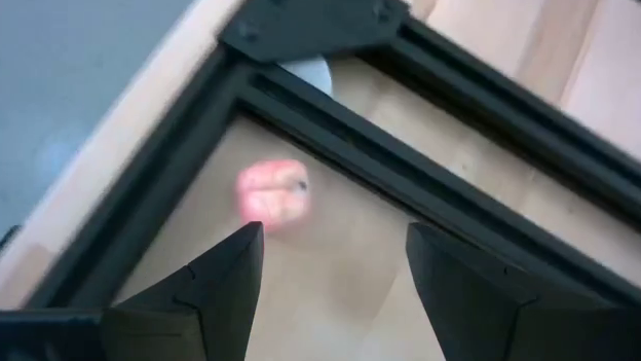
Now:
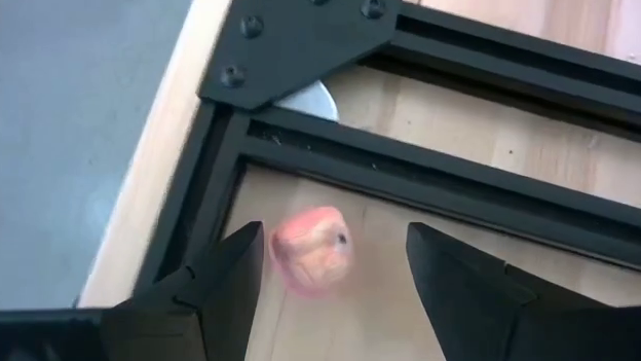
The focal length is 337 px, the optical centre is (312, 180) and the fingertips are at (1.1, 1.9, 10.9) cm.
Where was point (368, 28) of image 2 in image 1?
[374, 26]
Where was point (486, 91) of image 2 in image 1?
[458, 109]
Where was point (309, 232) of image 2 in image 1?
[274, 174]
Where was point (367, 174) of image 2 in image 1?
[348, 149]
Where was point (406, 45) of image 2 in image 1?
[403, 51]
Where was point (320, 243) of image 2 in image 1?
[283, 185]
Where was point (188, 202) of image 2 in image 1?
[175, 134]
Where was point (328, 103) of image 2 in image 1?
[326, 78]
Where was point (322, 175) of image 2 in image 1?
[308, 139]
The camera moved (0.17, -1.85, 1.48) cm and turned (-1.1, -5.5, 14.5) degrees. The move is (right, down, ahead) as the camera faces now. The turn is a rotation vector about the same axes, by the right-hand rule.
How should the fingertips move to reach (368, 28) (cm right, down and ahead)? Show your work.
Same point in image 1: (374, 26)
Lens distortion: small
With the camera's turn undone = (374, 26) rotated by (1.1, 5.5, -14.5) degrees = (366, 0)
Parallax in y = 0 - 28 = -28 px
Pixels from centre = 0 - 180 = -180 px
Depth = (focal length * move down - pixels from centre * move ahead) / parallax = (337 * (-1.85) - (-180) * 1.48) / (-28) = (-623.45 - (-266.4)) / (-28) = -357.05 / (-28) = 12.8 cm
Right of the camera = (x - centre x) * depth / focal length = (368 - 312) * 12.8 / 337 = 2.1 cm
Down from the camera = (y - centre y) * depth / focal length = (28 - 180) * 12.8 / 337 = -5.8 cm
From the fingertips = (right, down, depth) - fingertips = (2.1, -5.8, 12.8) - (1.1, 1.9, 10.9) = (1.0, -7.7, 1.9) cm
If I closed now, would that point be between the fingertips? no
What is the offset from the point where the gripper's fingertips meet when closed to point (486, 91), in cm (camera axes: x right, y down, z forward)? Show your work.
Same point in image 1: (458, 109)
Lens distortion: small
With the camera's turn undone = (458, 109) rotated by (1.1, 5.5, -14.5) degrees = (474, 59)
Parallax in y = 59 - 91 = -32 px
Pixels from centre = 59 - 180 = -121 px
Depth = (focal length * move down - pixels from centre * move ahead) / parallax = (337 * (-1.85) - (-121) * 1.48) / (-32) = (-623.45 - (-179.08)) / (-32) = -444.37 / (-32) = 13.9 cm
Right of the camera = (x - centre x) * depth / focal length = (486 - 312) * 13.9 / 337 = 7.2 cm
Down from the camera = (y - centre y) * depth / focal length = (91 - 180) * 13.9 / 337 = -3.7 cm
From the fingertips = (right, down, depth) - fingertips = (7.2, -3.7, 13.9) - (1.1, 1.9, 10.9) = (6.1, -5.6, 3.0) cm
If I closed now, would that point be between the fingertips? no
